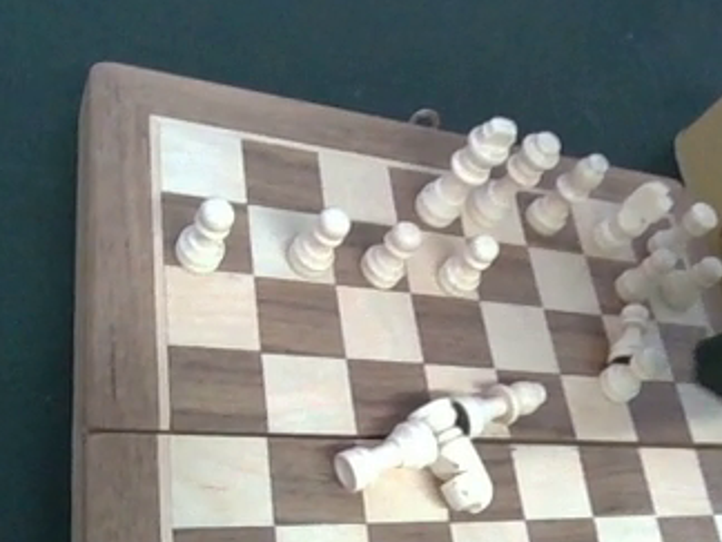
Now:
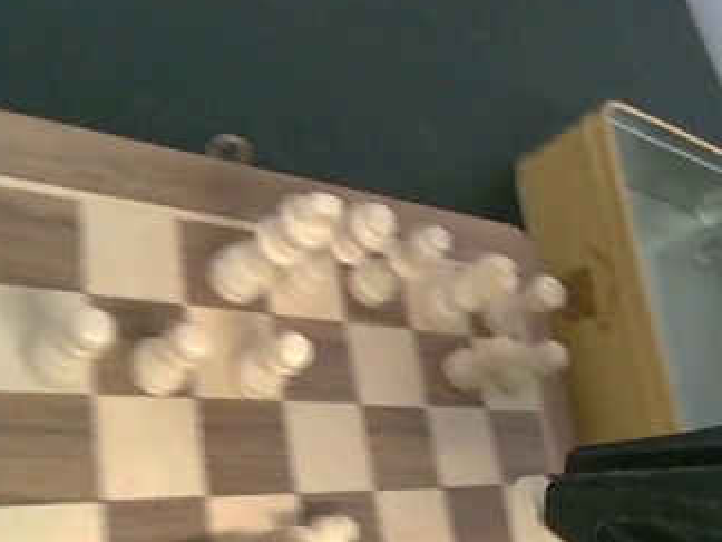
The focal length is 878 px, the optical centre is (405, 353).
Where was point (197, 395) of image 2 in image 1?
[412, 292]
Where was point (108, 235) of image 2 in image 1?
[338, 176]
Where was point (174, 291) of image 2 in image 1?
[389, 216]
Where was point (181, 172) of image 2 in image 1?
[389, 134]
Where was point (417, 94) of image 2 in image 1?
[578, 84]
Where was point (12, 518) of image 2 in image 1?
[284, 363]
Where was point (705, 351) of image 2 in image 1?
out of view
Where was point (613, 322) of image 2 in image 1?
out of view
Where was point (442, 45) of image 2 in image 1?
[597, 45]
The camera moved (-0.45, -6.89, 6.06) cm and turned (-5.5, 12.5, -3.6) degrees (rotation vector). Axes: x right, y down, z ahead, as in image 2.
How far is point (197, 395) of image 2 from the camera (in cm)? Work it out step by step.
Match in image 1: (412, 292)
Lens distortion: small
Without the rotation = (412, 292) rotated by (5.5, -12.5, 3.6) degrees = (223, 198)
Shift in y = 198 − 395 = -197 px
Pixels from centre = 198 − 353 = -155 px
Depth = (focal length × move down − pixels from centre × move ahead) / shift = (878 × (-6.89) − (-155) × 6.06) / (-197) = (-6049.42 − (-939.3)) / (-197) = -5110.12 / (-197) = 25.9 cm
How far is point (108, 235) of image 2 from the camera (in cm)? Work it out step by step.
Match in image 1: (338, 176)
Lens distortion: small
Without the rotation = (338, 176) rotated by (5.5, -12.5, 3.6) degrees = (150, 66)
Shift in y = 66 − 235 = -169 px
Pixels from centre = 66 − 353 = -287 px
Depth = (focal length × move down − pixels from centre × move ahead) / shift = (878 × (-6.89) − (-287) × 6.06) / (-169) = (-6049.42 − (-1739.22)) / (-169) = -4310.2 / (-169) = 25.5 cm
